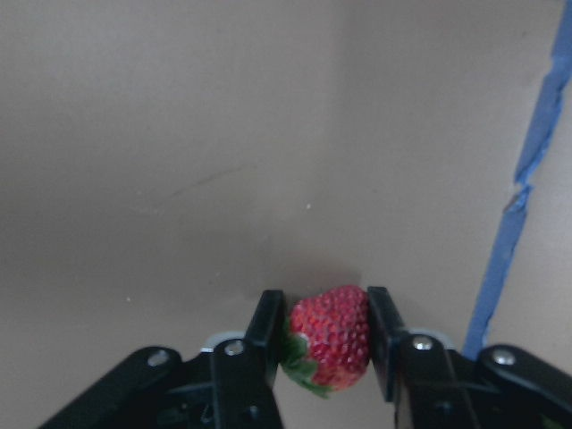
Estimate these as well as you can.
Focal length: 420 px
What's the depth of the spot at column 167, row 217 in this frame? Round it. Answer in a sentence. Answer: The spot at column 167, row 217 lies at roughly 0.13 metres from the camera.
So how far away from us is the spot at column 510, row 407 in this picture? Round it. Answer in a sentence. Answer: Measured from the camera, the spot at column 510, row 407 is 0.10 metres away.
Quick one: the spot at column 362, row 28 nearer the lens than the spot at column 460, row 329? Answer: Yes.
